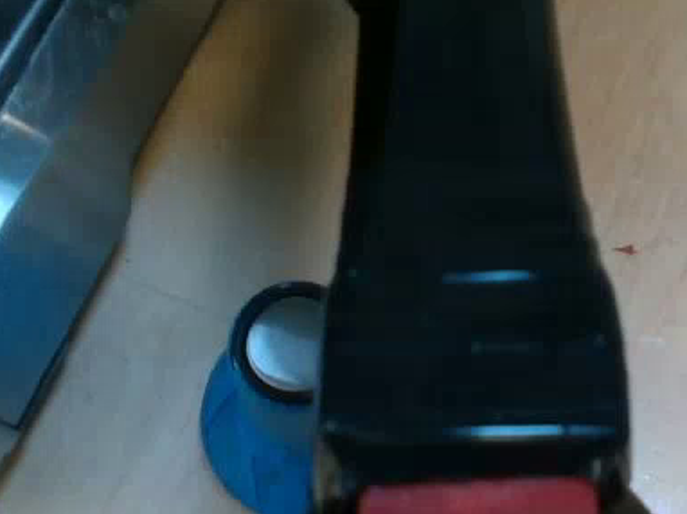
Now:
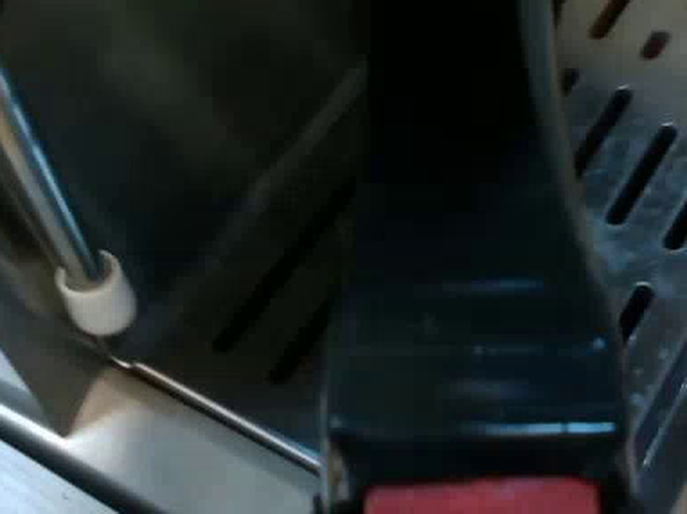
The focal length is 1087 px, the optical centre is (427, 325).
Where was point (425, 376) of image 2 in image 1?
moved
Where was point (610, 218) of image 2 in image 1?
out of view
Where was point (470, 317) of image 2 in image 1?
moved
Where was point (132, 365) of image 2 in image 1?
out of view
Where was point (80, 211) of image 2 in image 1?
out of view
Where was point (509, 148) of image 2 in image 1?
moved
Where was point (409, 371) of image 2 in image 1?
moved
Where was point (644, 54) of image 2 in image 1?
out of view
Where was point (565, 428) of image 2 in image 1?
moved
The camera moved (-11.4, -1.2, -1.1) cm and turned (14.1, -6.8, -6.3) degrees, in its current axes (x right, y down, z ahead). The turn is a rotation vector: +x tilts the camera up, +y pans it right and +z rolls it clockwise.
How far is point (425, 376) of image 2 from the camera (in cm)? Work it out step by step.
Match in image 1: it moved, so can't triangulate
Depth ≈ 9.2 cm
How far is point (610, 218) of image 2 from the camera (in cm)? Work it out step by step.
Match in image 1: out of view, so can't triangulate
Depth ≈ 27.9 cm
